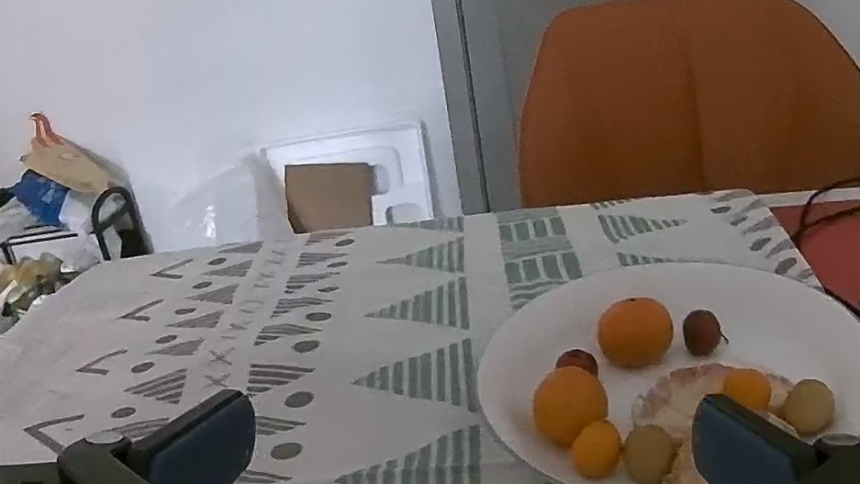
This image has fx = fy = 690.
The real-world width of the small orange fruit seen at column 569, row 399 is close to 4 centimetres.
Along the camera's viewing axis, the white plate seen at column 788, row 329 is 35 centimetres out.
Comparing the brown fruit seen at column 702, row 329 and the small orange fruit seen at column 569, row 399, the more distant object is the brown fruit.
